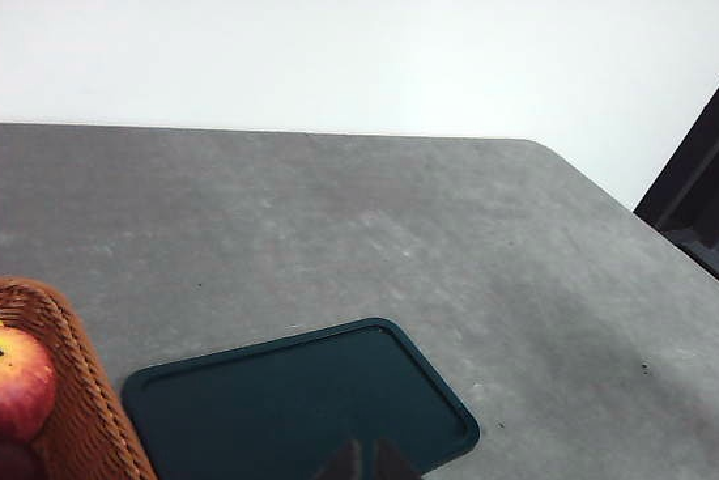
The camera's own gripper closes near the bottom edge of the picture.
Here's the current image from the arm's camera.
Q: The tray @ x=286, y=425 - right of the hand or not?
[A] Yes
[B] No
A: B
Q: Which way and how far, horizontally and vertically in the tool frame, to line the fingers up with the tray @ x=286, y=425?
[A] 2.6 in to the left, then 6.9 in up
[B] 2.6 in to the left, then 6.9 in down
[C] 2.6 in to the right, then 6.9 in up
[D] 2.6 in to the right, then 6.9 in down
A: B
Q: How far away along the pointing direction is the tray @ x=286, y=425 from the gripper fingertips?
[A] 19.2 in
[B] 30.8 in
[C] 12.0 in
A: C
